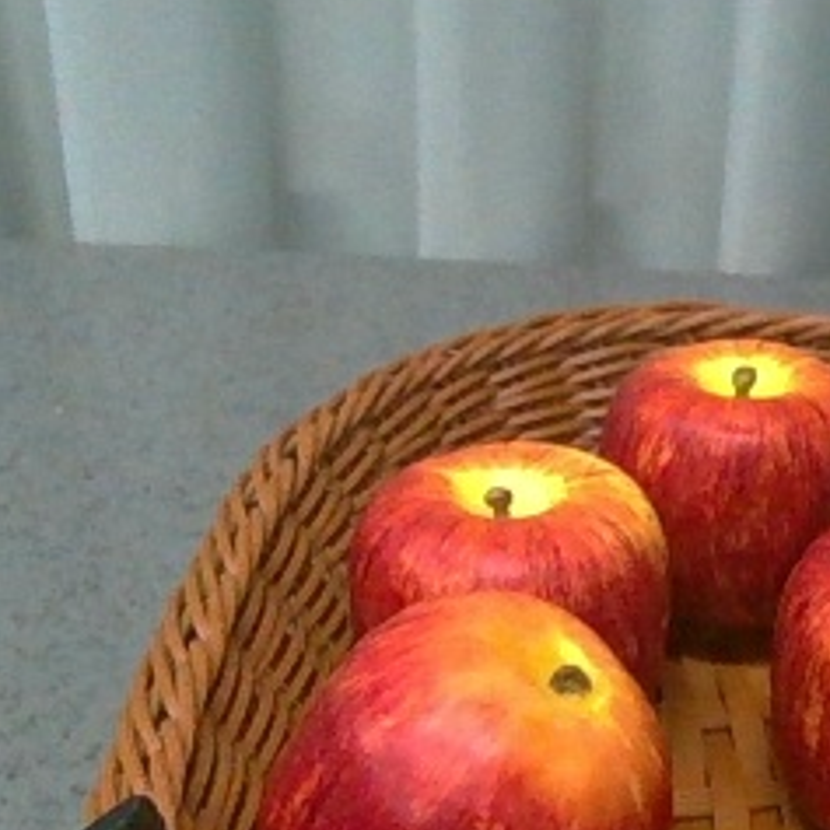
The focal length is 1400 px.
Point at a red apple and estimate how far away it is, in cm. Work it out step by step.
Pixel: (534, 520)
Endpoints: (361, 514), (665, 583)
Apparent span = √((665 - 361)² + (583 - 514)²) = 312 px
True span ≈ 6.8 cm
Distance = focal length · true span / apparent span = 1400 · 6.8 / 312 = 30.5 cm
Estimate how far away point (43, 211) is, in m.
0.71
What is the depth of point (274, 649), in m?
0.30
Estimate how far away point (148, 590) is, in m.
0.41
